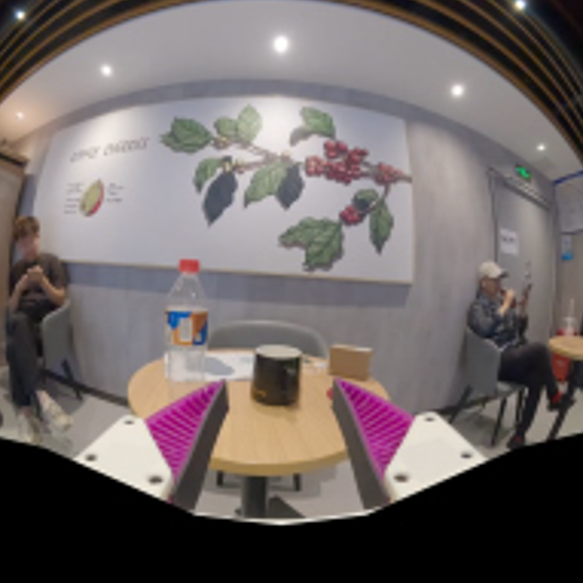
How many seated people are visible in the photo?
Two people
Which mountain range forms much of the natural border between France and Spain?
The Pyrenees form much of the natural border between France and Spain.
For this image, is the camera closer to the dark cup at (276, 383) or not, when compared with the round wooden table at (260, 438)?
no
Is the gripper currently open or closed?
It is open.
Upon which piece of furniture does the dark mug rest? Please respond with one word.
Table
